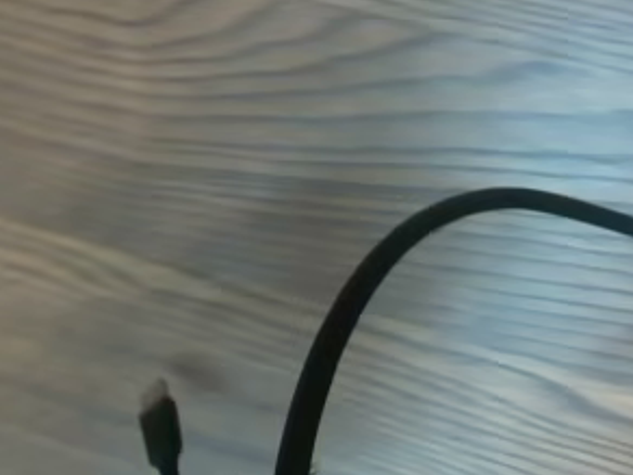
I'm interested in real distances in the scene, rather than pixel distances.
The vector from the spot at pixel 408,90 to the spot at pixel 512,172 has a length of 5.4 centimeters.
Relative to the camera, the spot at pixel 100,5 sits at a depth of 30.6 centimeters.
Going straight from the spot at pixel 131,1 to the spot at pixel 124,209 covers 8.9 centimeters.
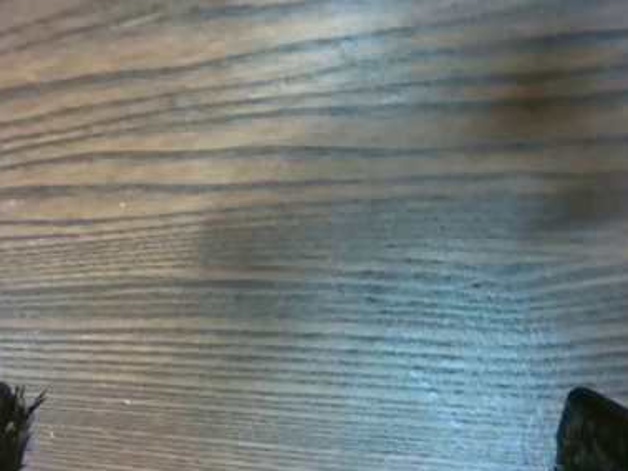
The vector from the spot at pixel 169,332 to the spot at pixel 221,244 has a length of 3.8 centimeters.
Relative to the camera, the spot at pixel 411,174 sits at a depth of 13.2 centimeters.
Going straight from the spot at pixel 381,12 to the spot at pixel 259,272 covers 7.6 centimeters.
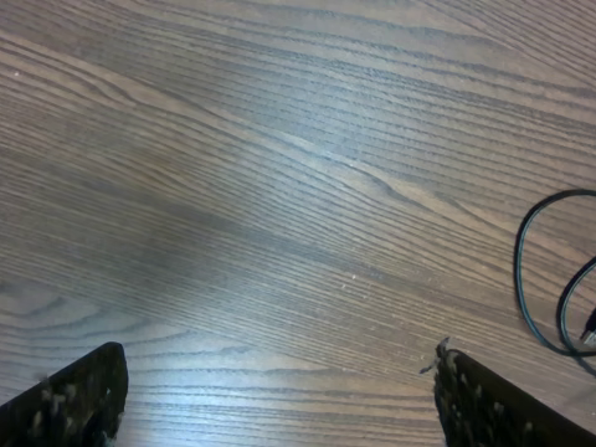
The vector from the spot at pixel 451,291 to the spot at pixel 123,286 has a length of 25.9 centimeters.
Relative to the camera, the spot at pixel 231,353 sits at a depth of 31.5 centimeters.
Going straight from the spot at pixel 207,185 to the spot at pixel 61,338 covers 15.6 centimeters.
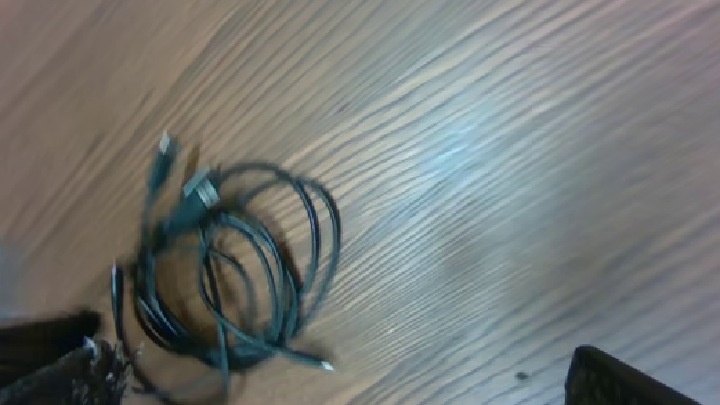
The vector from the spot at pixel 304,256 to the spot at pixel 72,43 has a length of 29.0 centimeters.
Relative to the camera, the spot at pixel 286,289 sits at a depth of 33.0 centimeters.
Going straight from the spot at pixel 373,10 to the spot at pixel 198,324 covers 27.1 centimeters.
